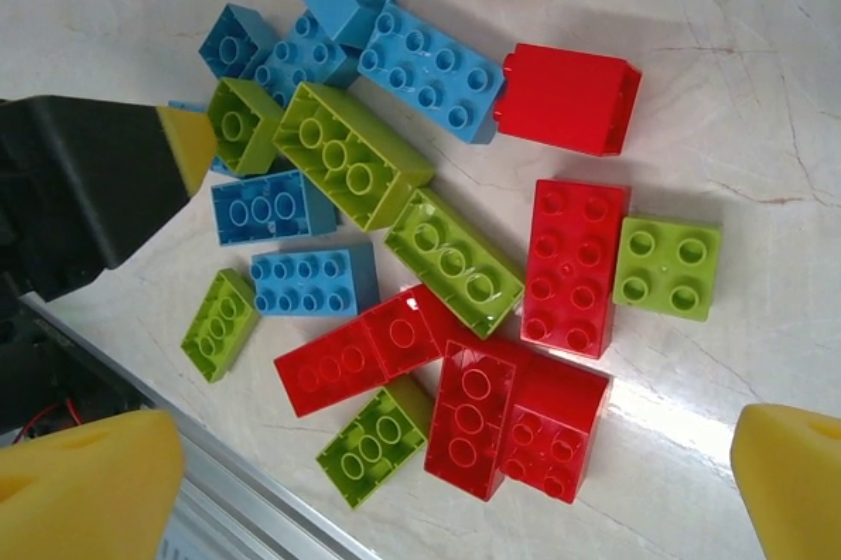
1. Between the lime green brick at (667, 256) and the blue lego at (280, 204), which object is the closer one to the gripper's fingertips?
the lime green brick
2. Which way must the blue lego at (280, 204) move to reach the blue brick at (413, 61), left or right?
right
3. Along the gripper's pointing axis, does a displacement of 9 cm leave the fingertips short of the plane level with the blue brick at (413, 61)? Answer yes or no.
yes
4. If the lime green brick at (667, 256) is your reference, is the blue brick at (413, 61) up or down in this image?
up
